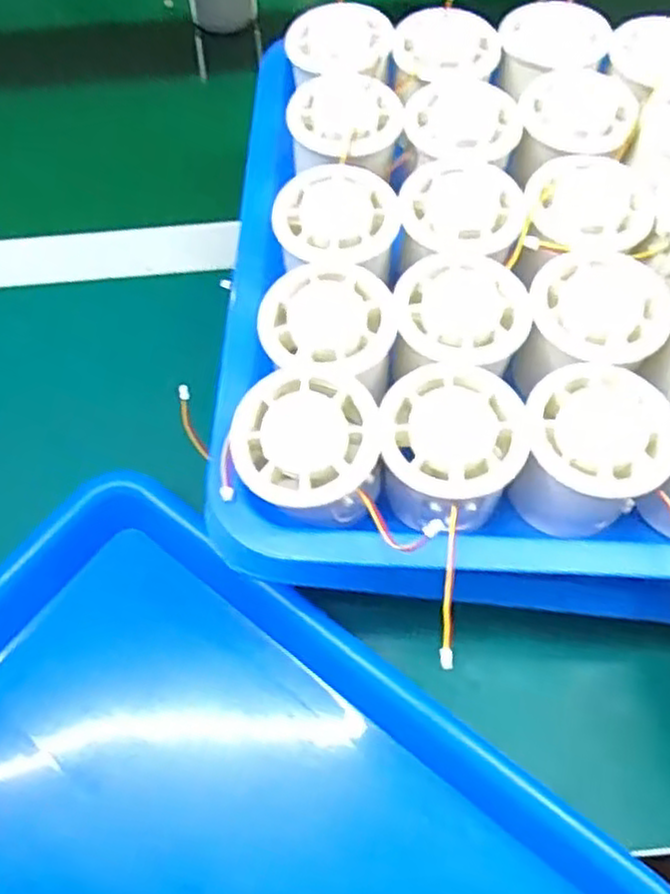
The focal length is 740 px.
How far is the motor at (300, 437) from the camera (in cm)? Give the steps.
Endpoints: (304, 367), (306, 524)
Actual size ~ 6.4 cm
Apparent size = sqrt((306 - 304)**2 + (524 - 367)**2) = 157 px
Distance from the camera = focal length * actual size / apparent size = 740 * 6.4 / 157 = 30.2 cm
